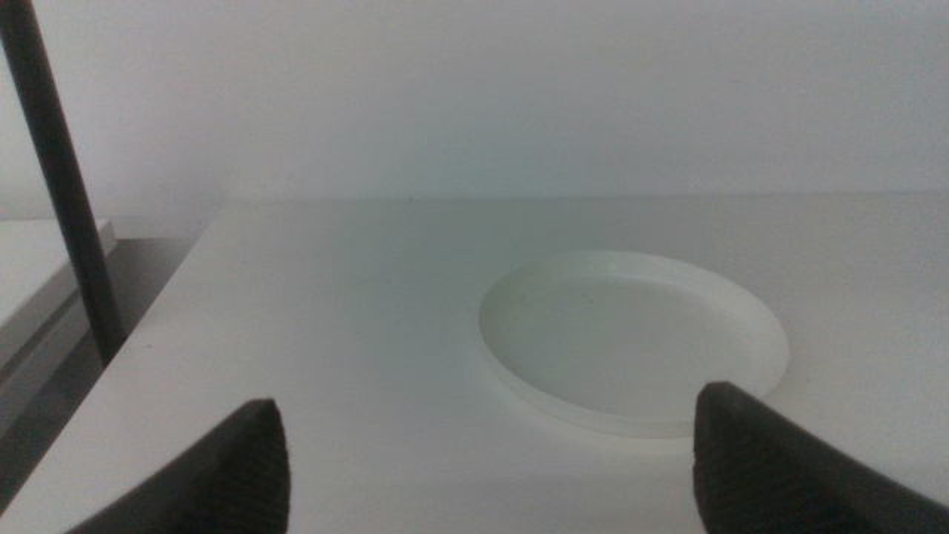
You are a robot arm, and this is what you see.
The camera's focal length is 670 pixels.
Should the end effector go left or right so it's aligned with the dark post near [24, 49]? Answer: Left.
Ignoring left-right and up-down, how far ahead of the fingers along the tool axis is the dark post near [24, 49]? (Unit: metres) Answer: 0.277 metres.
